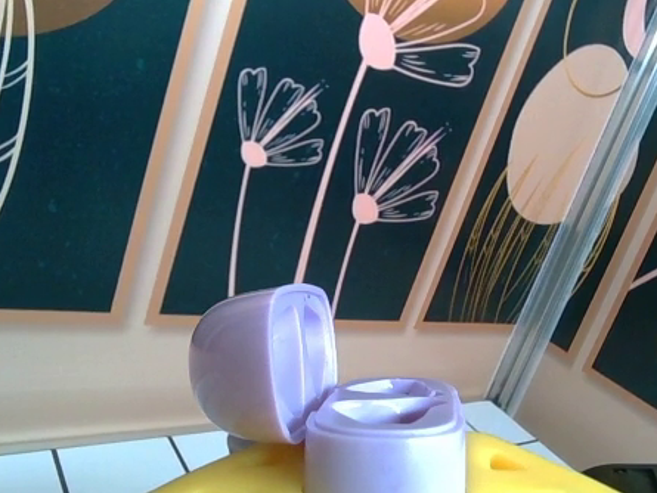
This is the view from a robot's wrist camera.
The distance from the camera to the lilac case near (386, 477) is 6.4 cm.
Looking through the camera, the spot at pixel (394, 328) is about 73.2 cm away.
The depth of the spot at pixel (600, 192) is 81.6 cm.
When the spot at pixel (641, 346) and the spot at pixel (15, 12) are compared by distance to the camera, the closer is the spot at pixel (15, 12).
Comparing how far the spot at pixel (287, 456) and the spot at pixel (234, 132) are from the camera, the nearer is the spot at pixel (287, 456).
The straight-line distance between the spot at pixel (394, 328) and the lilac case near (386, 477) is 67.7 cm.
The spot at pixel (15, 12) lies at a distance from the spot at pixel (641, 346) of about 78.7 cm.
